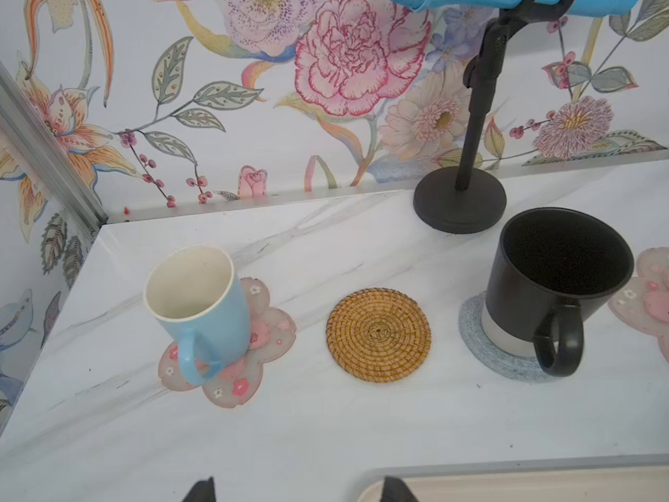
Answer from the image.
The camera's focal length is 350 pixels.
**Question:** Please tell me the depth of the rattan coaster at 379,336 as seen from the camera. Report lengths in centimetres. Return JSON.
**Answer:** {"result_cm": 37}

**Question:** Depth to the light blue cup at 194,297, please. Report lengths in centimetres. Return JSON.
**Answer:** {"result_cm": 37}

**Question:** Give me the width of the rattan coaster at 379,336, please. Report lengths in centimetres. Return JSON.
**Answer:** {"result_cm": 11}

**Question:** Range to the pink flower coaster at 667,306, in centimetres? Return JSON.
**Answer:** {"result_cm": 34}

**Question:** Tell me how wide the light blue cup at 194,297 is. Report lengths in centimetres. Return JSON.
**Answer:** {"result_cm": 7}

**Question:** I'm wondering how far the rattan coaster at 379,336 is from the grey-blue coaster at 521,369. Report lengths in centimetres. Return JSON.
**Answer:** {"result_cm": 13}

